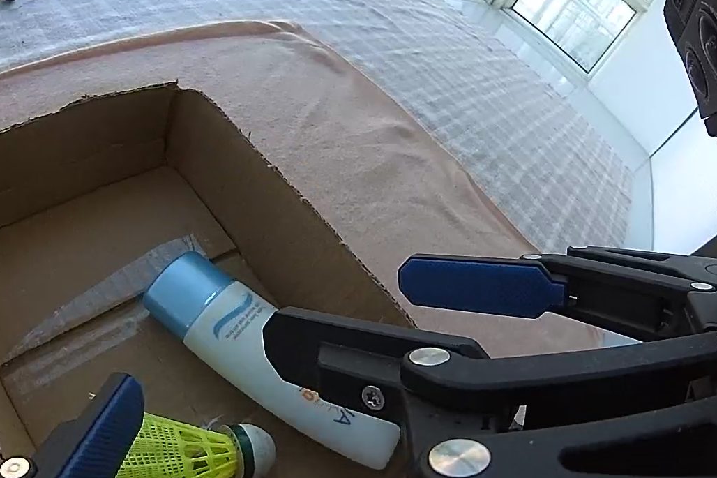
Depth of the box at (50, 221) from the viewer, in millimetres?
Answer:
220 mm
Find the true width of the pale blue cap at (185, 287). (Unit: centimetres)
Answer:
4 cm
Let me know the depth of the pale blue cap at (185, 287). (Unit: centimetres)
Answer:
20 cm
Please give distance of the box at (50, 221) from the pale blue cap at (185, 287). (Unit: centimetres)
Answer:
10 cm
